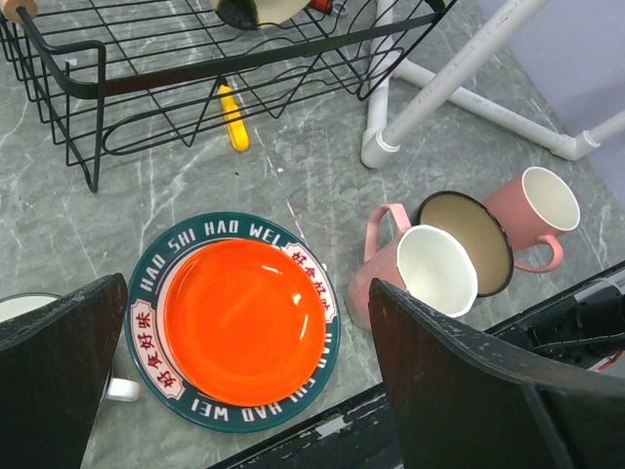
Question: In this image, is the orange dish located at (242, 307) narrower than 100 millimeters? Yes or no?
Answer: No.

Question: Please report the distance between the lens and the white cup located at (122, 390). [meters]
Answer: Its depth is about 0.303 meters.

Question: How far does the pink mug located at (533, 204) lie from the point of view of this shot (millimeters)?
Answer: 496 millimeters.

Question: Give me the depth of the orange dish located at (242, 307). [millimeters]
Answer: Maybe 398 millimeters.

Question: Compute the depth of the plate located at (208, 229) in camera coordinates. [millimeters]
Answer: 410 millimeters or so.

